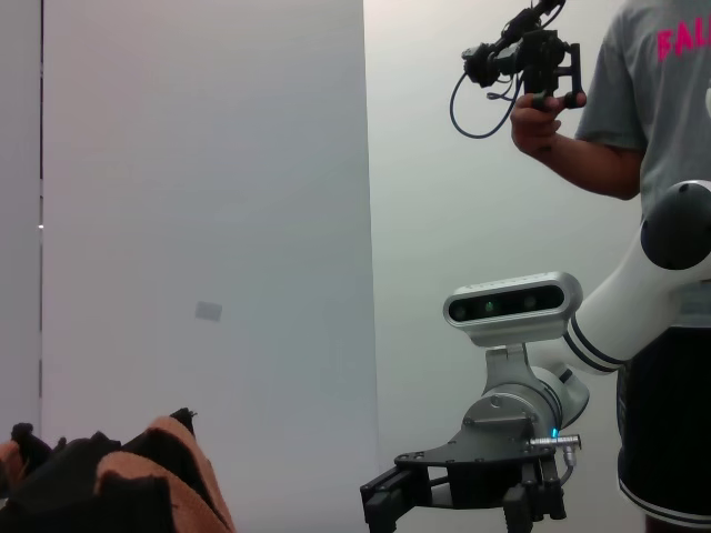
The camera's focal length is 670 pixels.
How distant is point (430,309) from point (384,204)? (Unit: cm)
30.8 cm

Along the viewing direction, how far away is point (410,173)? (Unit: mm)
1830 mm

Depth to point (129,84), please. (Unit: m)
0.854 m

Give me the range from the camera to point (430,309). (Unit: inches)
71.9 in

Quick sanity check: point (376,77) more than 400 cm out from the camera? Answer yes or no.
no

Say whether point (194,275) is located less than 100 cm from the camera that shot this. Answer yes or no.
yes

